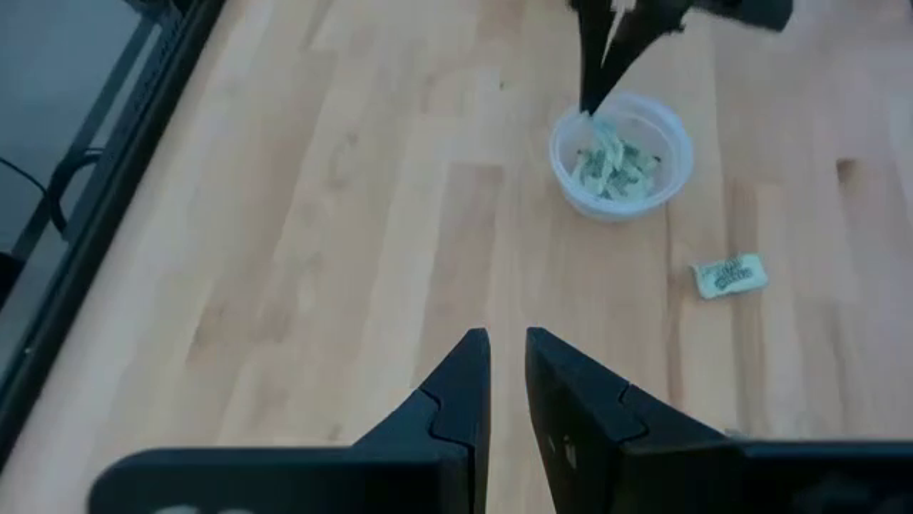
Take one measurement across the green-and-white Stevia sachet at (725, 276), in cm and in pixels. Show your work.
True size ≈ 5.6 cm
Endpoints: (696, 283), (763, 268)
Size in the image = √((763 - 696)² + (283 - 268)²) = 69 px
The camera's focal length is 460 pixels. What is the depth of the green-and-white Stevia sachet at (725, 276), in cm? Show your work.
Depth = focal length · true size / size in the image = 460 · 5.6 / 69 = 37.3 cm
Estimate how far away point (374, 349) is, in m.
0.360
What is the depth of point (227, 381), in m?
0.360
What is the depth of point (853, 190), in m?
0.389
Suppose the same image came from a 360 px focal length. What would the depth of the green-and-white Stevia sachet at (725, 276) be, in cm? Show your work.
Depth = focal length · true size / size in the image = 360 · 5.6 / 69 = 29.2 cm
